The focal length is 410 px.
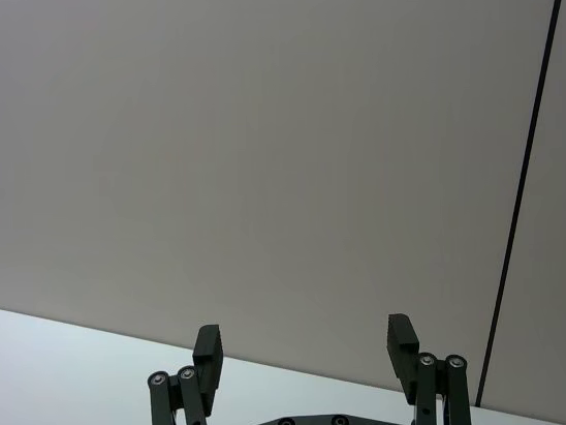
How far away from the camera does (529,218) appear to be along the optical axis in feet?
1.047

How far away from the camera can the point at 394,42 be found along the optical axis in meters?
0.306

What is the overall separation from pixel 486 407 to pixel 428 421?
33.7 centimetres

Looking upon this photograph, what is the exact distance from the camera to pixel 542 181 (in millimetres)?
306

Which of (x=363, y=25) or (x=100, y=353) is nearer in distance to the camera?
(x=363, y=25)

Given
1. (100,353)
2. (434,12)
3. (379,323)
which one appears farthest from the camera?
(100,353)

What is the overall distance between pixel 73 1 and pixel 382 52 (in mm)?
291

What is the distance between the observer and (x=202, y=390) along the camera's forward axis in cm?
14.1

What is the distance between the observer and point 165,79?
380 millimetres

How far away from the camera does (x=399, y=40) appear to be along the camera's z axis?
30.5 cm

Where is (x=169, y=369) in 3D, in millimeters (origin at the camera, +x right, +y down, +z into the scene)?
(-127, 177, 460)

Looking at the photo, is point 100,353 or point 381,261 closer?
point 381,261

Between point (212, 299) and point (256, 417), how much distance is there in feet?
0.429

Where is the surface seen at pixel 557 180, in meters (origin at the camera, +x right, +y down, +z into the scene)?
(0.210, -0.025, 0.303)

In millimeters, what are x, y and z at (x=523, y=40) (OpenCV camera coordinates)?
(169, -121, 278)

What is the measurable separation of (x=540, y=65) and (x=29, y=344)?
0.600m

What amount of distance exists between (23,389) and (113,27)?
38.3cm

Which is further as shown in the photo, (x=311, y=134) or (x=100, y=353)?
(x=100, y=353)

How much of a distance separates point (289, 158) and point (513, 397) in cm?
31.2

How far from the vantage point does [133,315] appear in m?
0.507

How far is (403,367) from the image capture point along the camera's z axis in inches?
5.78

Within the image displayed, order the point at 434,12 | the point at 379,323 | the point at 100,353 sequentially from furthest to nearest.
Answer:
the point at 100,353 > the point at 379,323 > the point at 434,12

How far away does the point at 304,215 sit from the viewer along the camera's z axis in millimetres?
384
